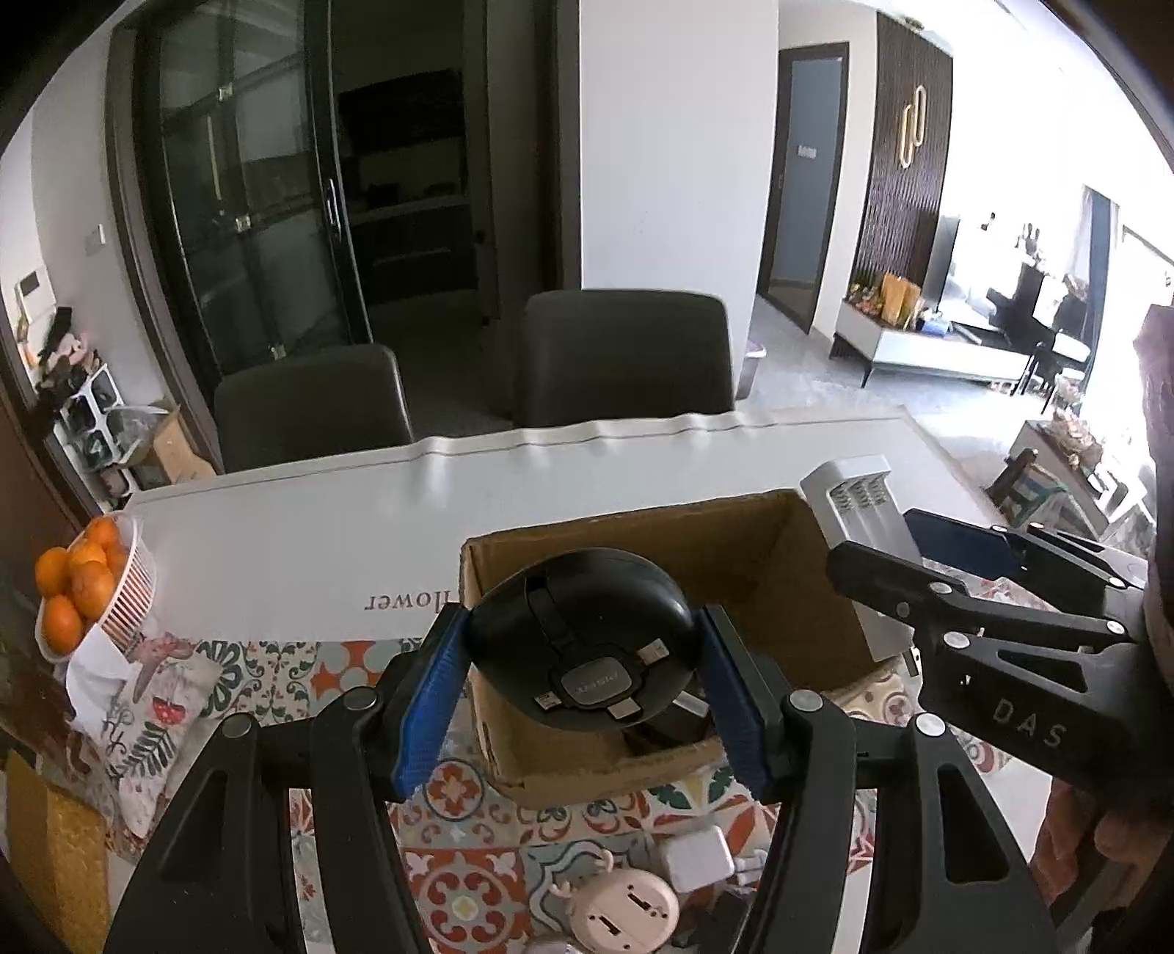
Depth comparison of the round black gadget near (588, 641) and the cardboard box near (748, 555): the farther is the cardboard box.
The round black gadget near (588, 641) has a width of 5.3cm.
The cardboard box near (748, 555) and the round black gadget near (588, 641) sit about 26.3cm from each other.
